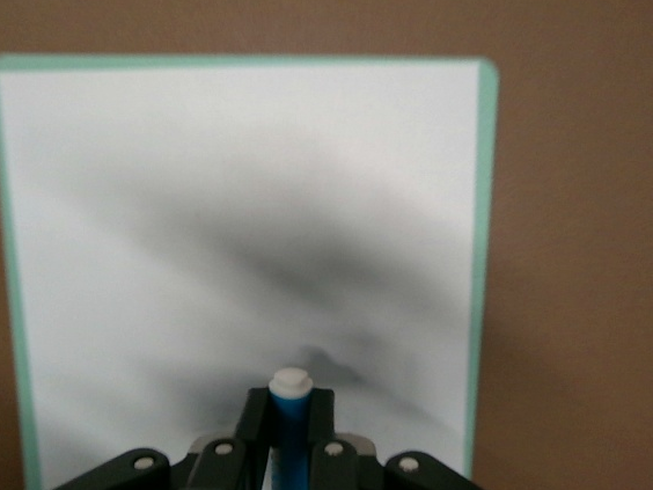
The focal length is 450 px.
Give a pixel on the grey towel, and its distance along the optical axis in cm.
Not in this picture
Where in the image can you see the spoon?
Not in the image
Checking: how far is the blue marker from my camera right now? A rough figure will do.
14 centimetres
